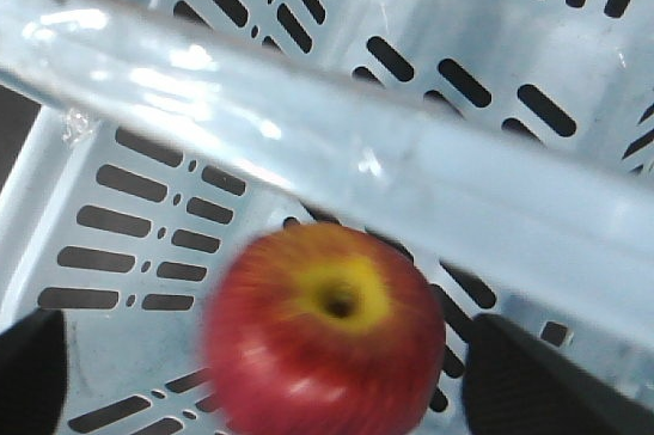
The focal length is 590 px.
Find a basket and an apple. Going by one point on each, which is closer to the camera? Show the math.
Basket: at (512, 35), depth ≈ 29.2 cm
Apple: at (323, 332), depth ≈ 17.2 cm
Compare the depths: 17.2 < 29.2
Closer to the camera: apple
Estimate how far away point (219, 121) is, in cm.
7.7
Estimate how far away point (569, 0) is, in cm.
27.3
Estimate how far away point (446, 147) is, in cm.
6.8
